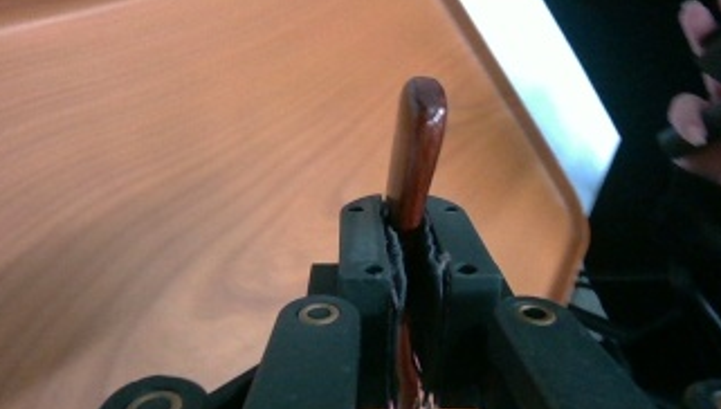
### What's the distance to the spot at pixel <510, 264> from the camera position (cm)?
30.5 centimetres

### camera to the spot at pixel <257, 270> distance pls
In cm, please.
18.4 centimetres

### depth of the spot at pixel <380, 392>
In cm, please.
8.1 centimetres

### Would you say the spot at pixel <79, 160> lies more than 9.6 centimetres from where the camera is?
yes

